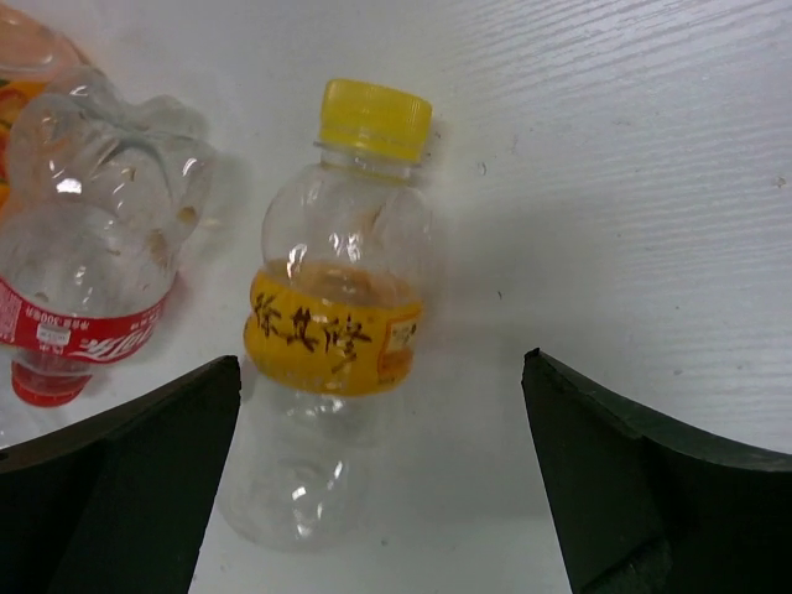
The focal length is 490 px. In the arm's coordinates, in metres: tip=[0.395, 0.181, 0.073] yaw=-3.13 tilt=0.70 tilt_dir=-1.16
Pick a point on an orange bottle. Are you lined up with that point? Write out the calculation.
Orange bottle: pixel (34, 52)
Going straight down, the gripper lands at: (381, 363)
Gap right in the image ≈ -0.134 m
Gap up in the image ≈ 0.103 m
Image right, in the arm's axes = (cos(yaw), sin(yaw)) = (cos(-3.13), sin(-3.13)) = (-1.000, -0.012)
Image up, in the arm's axes = (-sin(yaw), cos(yaw)) = (0.012, -1.000)
Move = gap right × image right + gap up × image up = -0.134 × (-1.000, -0.012) + 0.103 × (0.012, -1.000) = (0.135, -0.101) m
New position = tip + move = (0.395, 0.181) + (0.135, -0.101) = (0.530, 0.080) m
Distance to move = √(0.135² + (-0.101)²) = 0.169 m
Lined up (within 0.02 m)? 0.169 ≥ 0.02, so no
